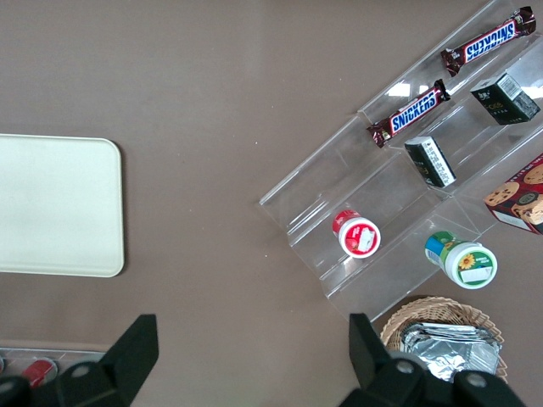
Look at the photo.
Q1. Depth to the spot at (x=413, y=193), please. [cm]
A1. It's roughly 60.5 centimeters from the lens.

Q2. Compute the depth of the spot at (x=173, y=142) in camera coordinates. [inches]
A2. Estimated at 23.7 inches.

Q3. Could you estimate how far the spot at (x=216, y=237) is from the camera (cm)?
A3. Somewhere near 62.6 centimeters.

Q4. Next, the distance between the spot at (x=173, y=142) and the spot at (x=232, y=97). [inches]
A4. ~5.2 inches

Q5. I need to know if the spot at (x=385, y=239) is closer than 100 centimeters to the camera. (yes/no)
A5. Yes.

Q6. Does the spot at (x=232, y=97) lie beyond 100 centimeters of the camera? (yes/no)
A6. No.

